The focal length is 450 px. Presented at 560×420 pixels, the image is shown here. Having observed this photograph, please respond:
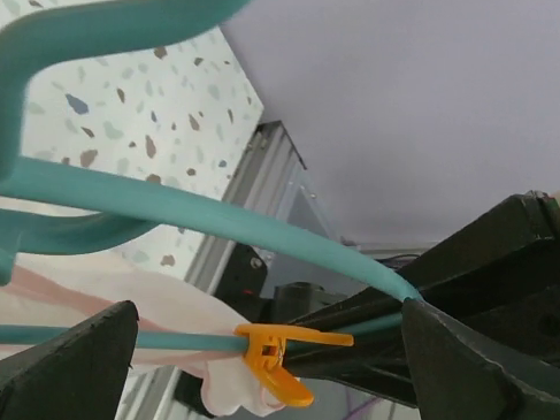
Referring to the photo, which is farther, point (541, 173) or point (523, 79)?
point (541, 173)

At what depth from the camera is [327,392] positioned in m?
0.731

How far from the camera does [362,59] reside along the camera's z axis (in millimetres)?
542

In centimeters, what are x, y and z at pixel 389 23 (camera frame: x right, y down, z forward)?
(12.1, -20.5, 49.8)

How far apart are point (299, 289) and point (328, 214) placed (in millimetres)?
361

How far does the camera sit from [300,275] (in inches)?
26.78

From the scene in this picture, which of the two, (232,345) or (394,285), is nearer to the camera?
(394,285)

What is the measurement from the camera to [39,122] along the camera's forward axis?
352mm

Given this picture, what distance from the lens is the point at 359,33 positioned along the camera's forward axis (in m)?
0.519

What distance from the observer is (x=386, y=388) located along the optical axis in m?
0.207

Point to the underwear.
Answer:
(178, 319)

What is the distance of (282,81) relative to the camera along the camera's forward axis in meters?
0.604

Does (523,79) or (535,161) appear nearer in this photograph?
(523,79)

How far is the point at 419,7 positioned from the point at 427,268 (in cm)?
38.3

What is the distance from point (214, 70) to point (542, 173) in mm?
446

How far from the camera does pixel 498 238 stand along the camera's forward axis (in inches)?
6.71

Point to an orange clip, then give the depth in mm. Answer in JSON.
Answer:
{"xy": [277, 360], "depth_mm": 187}

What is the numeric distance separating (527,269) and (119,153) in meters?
0.353

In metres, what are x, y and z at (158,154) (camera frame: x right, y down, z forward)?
(-0.122, -0.055, 0.456)
